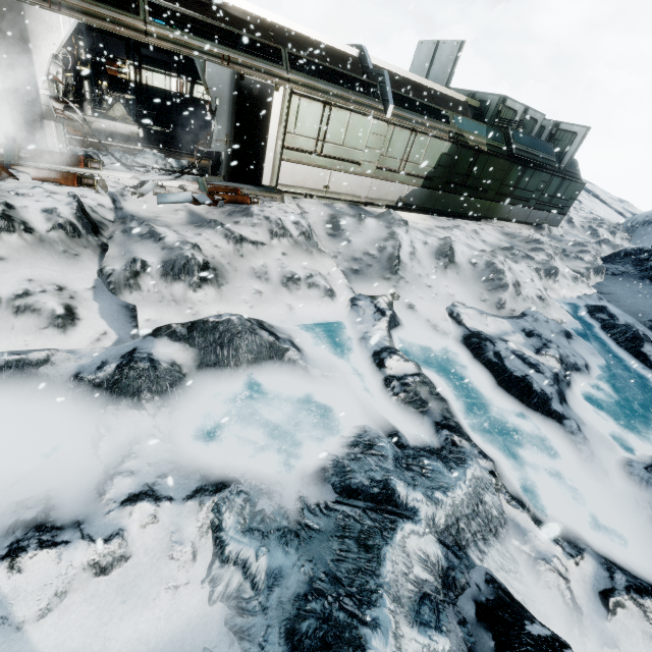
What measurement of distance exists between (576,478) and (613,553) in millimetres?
1153

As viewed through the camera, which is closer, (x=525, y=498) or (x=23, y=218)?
(x=525, y=498)

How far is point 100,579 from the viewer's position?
2.75 meters

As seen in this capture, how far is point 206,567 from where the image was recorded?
303 cm

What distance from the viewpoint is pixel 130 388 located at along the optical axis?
14.0ft

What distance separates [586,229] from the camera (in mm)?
22484

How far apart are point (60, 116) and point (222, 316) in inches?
251

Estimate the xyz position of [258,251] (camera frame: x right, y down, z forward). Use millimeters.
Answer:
(-1526, -1687, 7344)

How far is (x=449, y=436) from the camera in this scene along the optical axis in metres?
4.95

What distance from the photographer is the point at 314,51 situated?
10.9 meters

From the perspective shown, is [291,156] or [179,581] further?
[291,156]

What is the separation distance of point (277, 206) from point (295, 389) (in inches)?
251

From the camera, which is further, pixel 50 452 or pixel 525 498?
pixel 525 498

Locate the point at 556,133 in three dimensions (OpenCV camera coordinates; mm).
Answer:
(12287, -10226, 17359)

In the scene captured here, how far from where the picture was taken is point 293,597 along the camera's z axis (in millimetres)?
2887

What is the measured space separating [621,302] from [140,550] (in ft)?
58.4

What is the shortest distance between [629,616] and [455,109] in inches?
669

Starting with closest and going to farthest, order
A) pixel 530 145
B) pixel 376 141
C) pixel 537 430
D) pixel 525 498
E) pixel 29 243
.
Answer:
pixel 525 498 → pixel 29 243 → pixel 537 430 → pixel 376 141 → pixel 530 145

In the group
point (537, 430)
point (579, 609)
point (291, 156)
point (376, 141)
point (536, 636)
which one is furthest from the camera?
point (376, 141)

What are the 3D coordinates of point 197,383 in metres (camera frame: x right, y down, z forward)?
(-1.90, 0.85, 4.81)

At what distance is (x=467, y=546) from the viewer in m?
3.64

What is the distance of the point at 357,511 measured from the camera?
361 cm

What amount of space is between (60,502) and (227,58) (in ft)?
33.6
